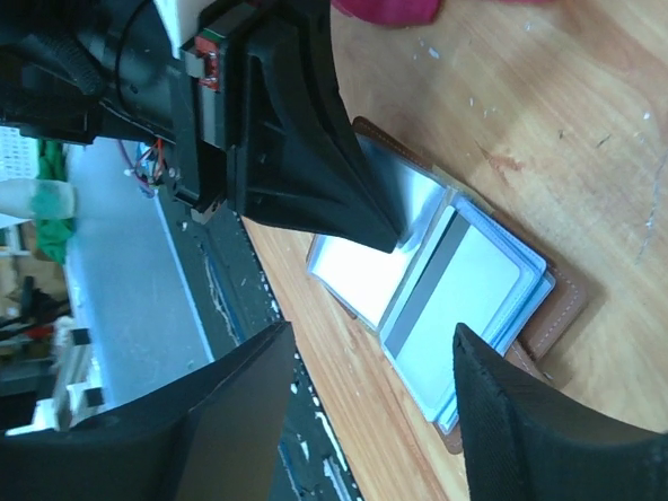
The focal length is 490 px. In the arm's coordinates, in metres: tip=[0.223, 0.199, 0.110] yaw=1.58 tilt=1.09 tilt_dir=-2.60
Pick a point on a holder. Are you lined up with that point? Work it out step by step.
Holder: at (564, 316)
Spot straight below the gripper: (503, 314)
Gap right in the picture ≈ 0.019 m
Gap up in the picture ≈ -0.001 m
Picture right, in the arm's axes = (cos(yaw), sin(yaw)) = (cos(1.58), sin(1.58)) = (-0.009, 1.000)
Picture up, in the arm's axes = (-sin(yaw), cos(yaw)) = (-1.000, -0.009)
Move = gap right · picture right + gap up · picture up = 0.019 · (-0.009, 1.000) + (-0.001) · (-1.000, -0.009) = (0.001, 0.019) m
Goal = tip + move = (0.223, 0.199) + (0.001, 0.019) = (0.224, 0.218) m
Length of the move = √(0.001² + 0.019²) = 0.019 m
Lined up (within 0.02 m)? 0.019 < 0.02, so yes
